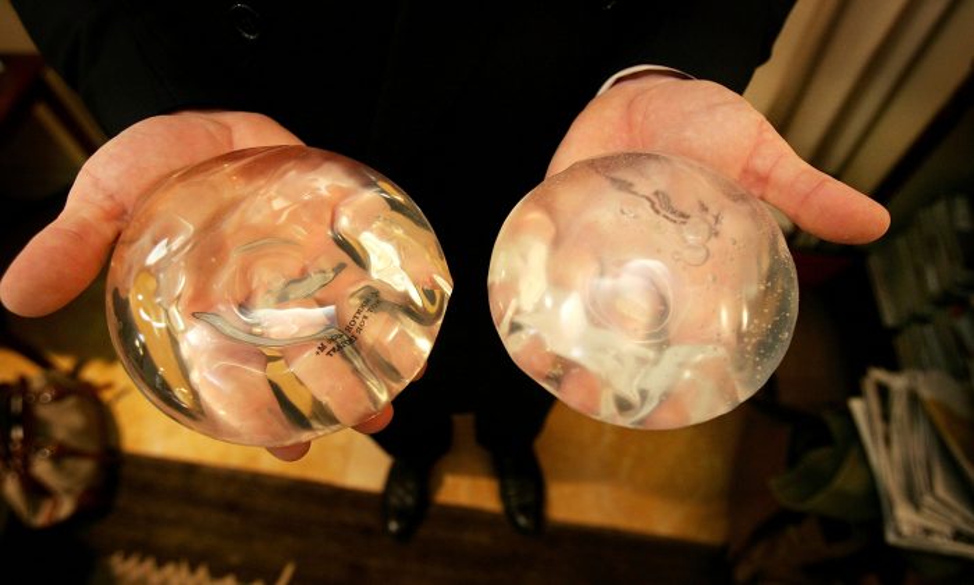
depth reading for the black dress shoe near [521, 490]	1.77 meters
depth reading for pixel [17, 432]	1.67 meters
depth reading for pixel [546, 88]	1.06 meters
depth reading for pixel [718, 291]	0.90 meters
